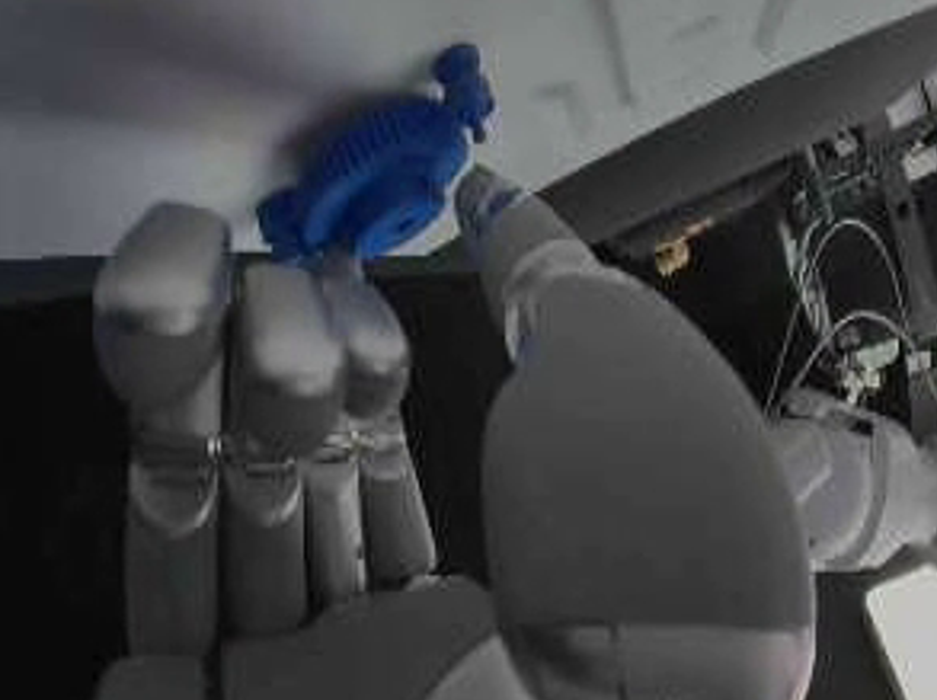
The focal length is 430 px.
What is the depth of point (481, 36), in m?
0.105
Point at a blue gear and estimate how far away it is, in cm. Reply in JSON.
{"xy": [385, 177], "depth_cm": 12.0}
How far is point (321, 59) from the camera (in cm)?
9.2
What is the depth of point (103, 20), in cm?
5.5
